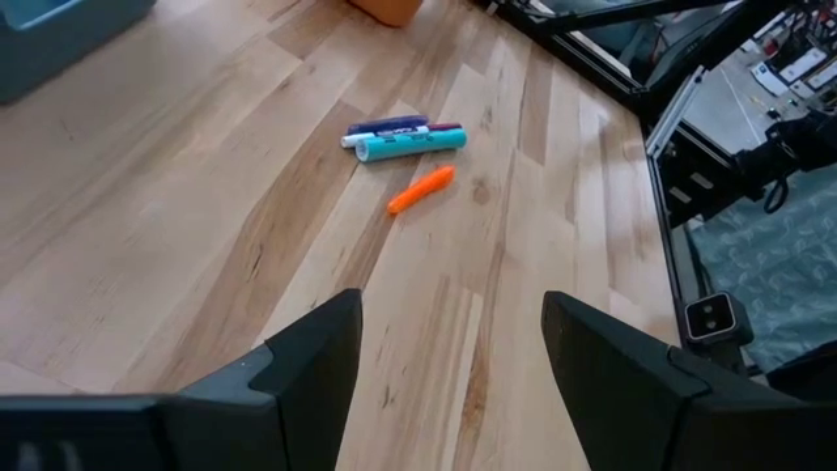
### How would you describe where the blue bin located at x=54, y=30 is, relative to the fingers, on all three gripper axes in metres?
0.210 meters to the left / 0.084 meters up / 0.156 meters forward

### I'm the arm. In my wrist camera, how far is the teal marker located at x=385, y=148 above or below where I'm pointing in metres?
0.007 meters up

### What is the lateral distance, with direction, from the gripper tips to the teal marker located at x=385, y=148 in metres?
0.040 meters to the left

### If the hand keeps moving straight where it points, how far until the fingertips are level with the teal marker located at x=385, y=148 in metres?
roughly 0.254 meters

